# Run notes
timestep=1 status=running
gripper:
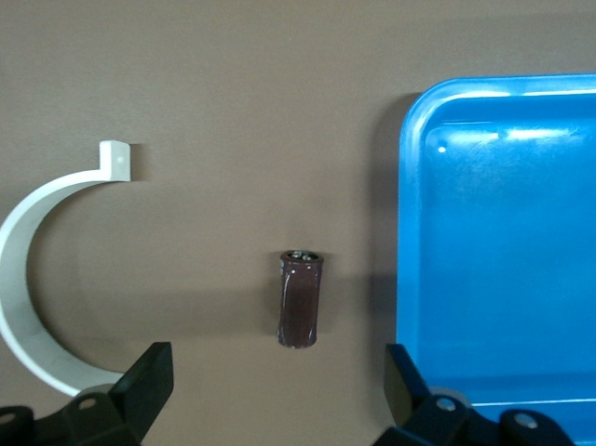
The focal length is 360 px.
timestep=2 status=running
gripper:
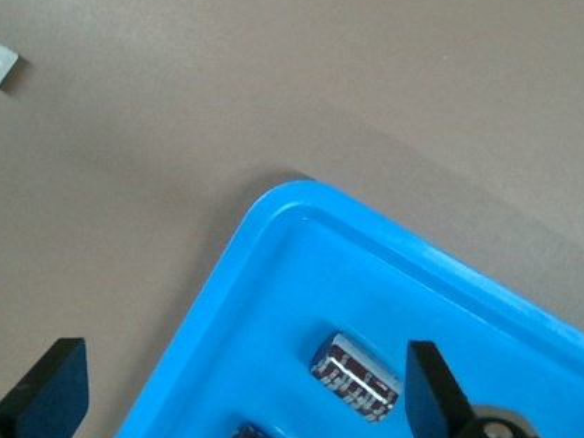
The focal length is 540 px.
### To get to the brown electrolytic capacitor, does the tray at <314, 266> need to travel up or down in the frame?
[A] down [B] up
A

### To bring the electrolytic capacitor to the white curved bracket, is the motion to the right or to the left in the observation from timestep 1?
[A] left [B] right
A

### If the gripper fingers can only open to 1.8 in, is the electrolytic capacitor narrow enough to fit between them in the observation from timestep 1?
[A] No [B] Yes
B

